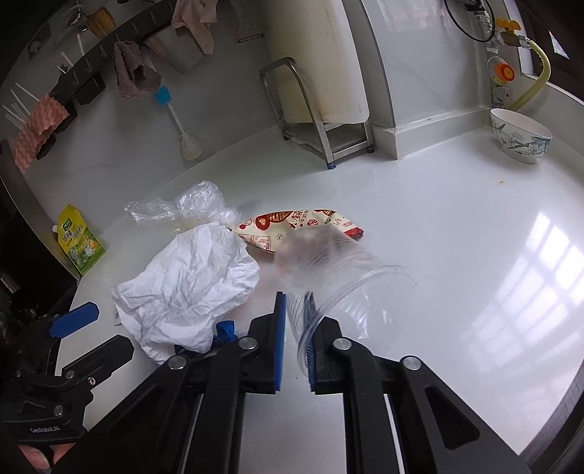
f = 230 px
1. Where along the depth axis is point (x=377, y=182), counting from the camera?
About 0.245 m
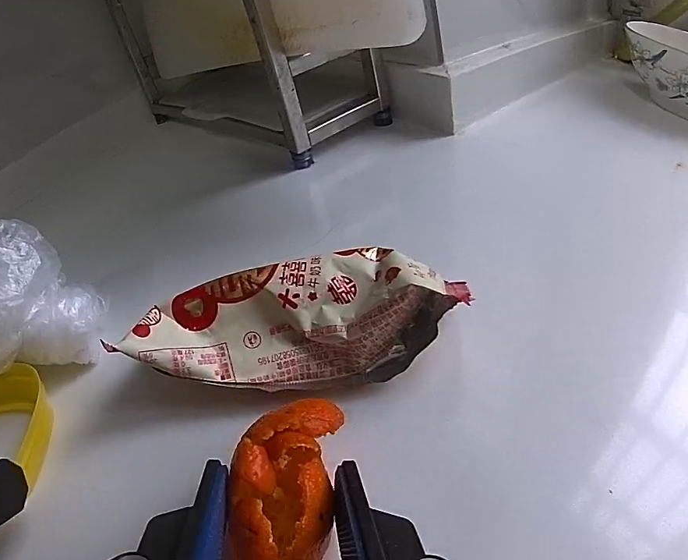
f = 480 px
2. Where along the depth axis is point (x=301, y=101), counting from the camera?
About 0.287 m
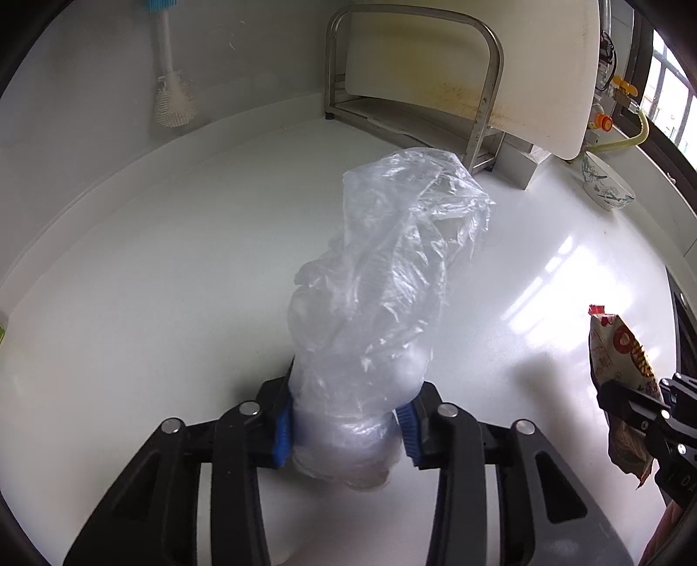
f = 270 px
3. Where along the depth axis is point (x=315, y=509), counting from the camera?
About 0.090 m
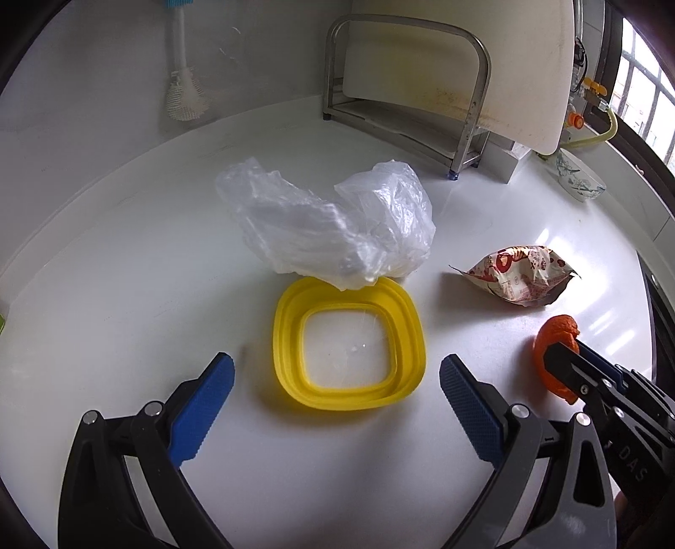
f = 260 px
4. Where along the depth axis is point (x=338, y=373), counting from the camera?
About 0.125 m
